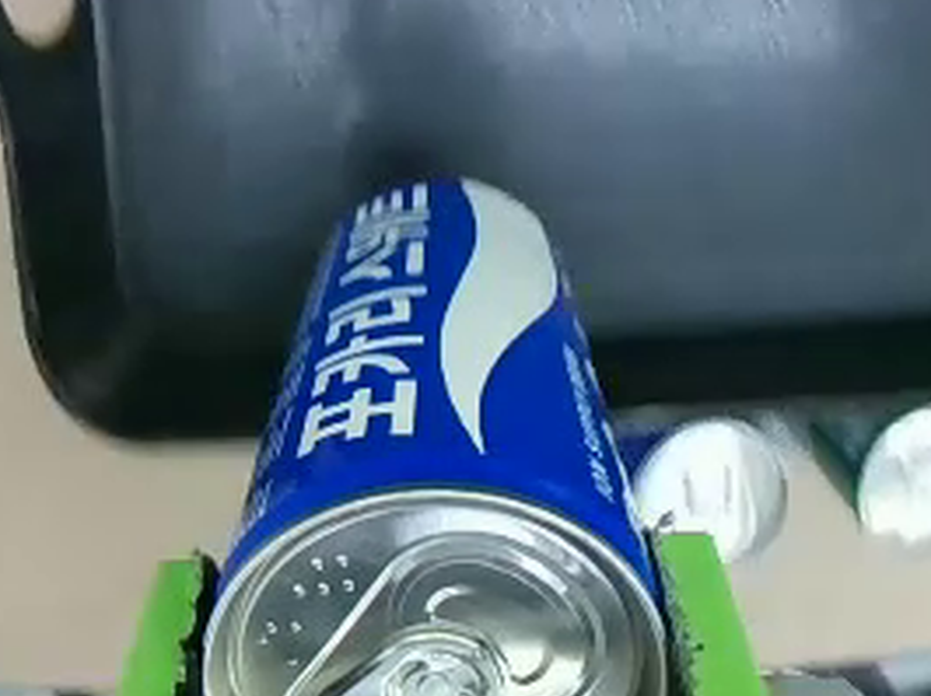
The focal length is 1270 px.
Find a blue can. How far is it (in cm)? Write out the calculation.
Position in the image: (435, 641)
Endpoints: (246, 517), (631, 517)
Size in pixels = 631 - 246 = 385 px
True size ≈ 4.1 cm
Depth = focal length · true size / size in pixels = 1270 · 4.1 / 385 = 13.5 cm
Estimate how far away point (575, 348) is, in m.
0.182
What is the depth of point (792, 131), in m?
0.327
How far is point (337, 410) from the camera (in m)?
0.154
